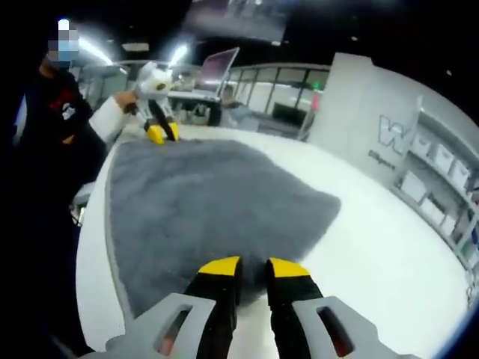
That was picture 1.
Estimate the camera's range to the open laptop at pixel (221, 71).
0.53 metres
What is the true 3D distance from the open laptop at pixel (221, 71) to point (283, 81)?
3.88 metres
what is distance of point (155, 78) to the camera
0.23 metres
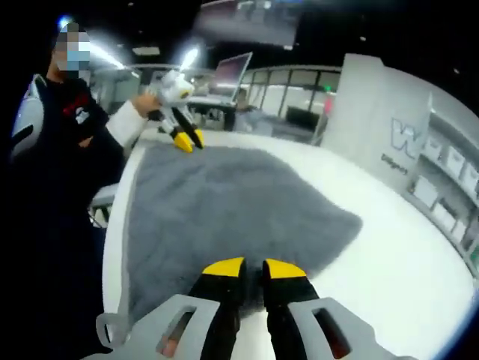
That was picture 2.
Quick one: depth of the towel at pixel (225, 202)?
0.21 metres
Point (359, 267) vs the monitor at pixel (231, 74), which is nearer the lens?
Point (359, 267)
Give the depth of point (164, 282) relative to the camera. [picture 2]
0.10 metres
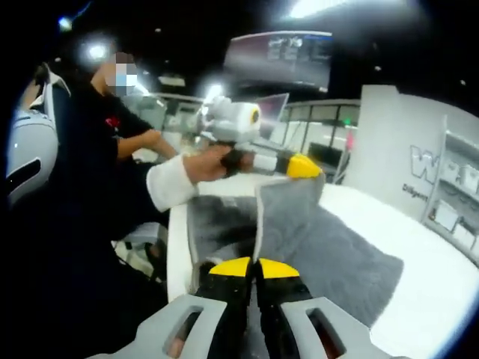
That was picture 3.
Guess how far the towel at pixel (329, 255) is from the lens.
0.21 metres
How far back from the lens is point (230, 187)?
0.44 metres
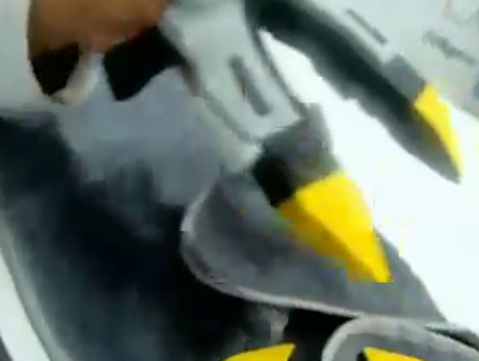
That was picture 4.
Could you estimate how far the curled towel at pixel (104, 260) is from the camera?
0.18 metres
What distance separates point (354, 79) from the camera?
0.15 metres
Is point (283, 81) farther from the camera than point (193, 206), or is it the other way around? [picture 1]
Point (283, 81)
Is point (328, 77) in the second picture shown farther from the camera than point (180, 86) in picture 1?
Nope
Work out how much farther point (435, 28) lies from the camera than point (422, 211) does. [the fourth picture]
1.88 metres
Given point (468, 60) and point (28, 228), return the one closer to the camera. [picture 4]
Point (28, 228)
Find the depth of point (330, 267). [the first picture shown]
0.14 metres
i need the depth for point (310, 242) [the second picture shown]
0.17 metres
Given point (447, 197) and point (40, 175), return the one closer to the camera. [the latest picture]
Point (40, 175)
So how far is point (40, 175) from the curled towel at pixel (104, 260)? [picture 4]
0.09 metres
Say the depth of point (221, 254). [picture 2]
0.13 metres
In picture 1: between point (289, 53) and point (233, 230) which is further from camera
Point (289, 53)
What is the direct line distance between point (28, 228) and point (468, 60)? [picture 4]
2.85 metres
